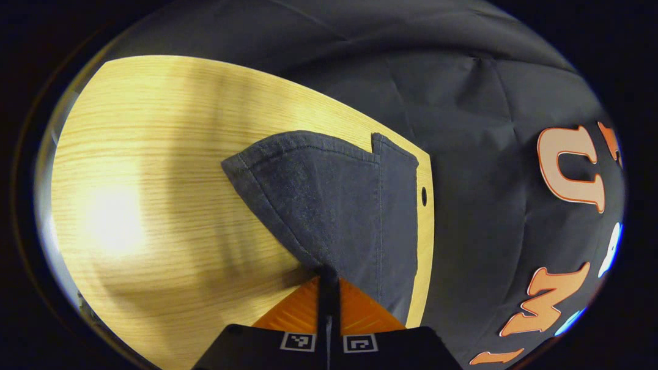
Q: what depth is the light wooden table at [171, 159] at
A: 0.09 metres.
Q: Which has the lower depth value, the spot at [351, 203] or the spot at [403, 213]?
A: The spot at [351, 203].
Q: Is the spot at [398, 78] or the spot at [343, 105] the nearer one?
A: The spot at [343, 105].
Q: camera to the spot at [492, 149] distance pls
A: 0.49 metres.
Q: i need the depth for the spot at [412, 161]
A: 0.43 metres.
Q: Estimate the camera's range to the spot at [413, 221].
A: 0.41 metres.
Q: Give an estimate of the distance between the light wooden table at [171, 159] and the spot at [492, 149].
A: 0.78 metres.
